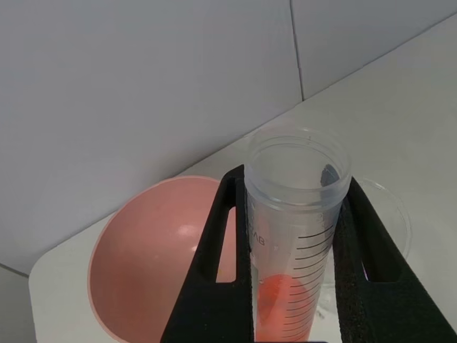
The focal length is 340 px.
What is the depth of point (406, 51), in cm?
45.0
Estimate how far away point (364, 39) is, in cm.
42.0
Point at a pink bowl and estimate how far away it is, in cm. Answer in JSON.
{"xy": [148, 239], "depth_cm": 33.4}
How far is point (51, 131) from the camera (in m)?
0.301
